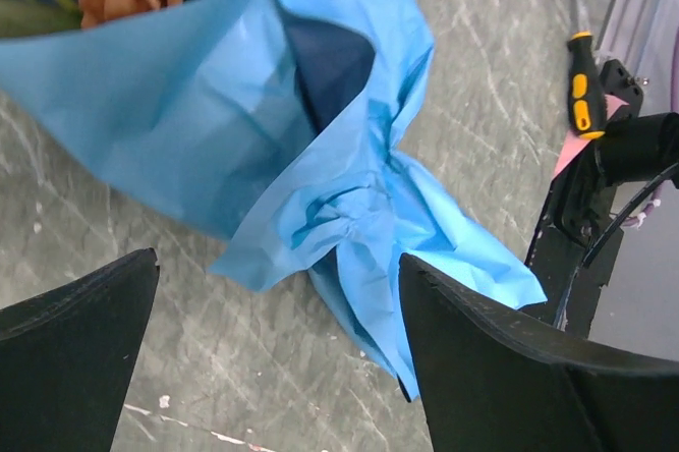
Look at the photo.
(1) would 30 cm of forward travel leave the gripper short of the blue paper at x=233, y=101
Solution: no
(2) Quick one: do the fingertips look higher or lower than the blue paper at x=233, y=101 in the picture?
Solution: lower
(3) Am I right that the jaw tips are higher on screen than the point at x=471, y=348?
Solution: yes
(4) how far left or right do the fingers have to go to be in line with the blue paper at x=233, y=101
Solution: 0.027 m to the left
